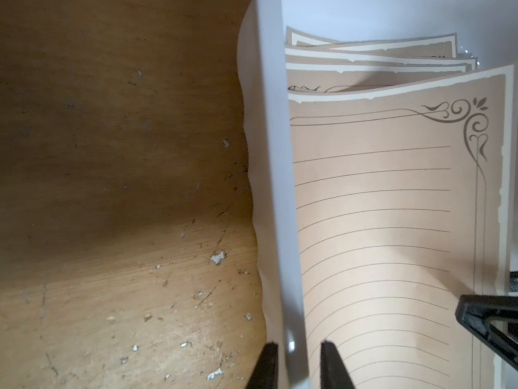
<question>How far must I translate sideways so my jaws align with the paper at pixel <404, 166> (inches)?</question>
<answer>I'd say 2.8 inches to the right.</answer>
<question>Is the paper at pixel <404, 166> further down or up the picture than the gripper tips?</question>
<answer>In the picture, the paper at pixel <404, 166> appears further up.</answer>
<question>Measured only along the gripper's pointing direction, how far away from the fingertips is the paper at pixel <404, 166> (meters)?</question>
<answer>0.104 meters in the pointing direction.</answer>
